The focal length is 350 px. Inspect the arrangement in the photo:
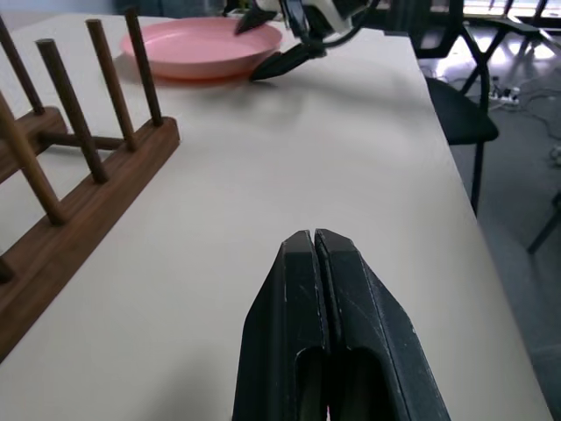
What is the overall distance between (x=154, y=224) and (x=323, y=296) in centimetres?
15.9

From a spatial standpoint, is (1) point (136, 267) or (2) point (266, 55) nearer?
(1) point (136, 267)

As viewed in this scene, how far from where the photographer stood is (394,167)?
0.256 metres

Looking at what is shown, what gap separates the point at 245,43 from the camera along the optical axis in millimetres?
457

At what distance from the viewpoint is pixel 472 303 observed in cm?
16.9

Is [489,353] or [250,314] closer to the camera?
[250,314]

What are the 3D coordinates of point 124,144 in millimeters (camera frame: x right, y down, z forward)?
(-109, -48, 242)

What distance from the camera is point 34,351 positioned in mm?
144

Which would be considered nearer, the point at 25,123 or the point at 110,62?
the point at 110,62

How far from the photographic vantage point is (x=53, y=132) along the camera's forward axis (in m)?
0.268

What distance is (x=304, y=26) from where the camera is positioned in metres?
0.307

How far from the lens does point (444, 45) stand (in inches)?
47.44

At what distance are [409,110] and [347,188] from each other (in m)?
0.145

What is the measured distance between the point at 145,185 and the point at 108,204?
36 mm

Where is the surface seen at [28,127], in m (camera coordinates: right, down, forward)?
(-0.194, -0.066, 0.266)

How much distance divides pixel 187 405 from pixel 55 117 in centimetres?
26.1

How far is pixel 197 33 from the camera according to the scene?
0.489 meters
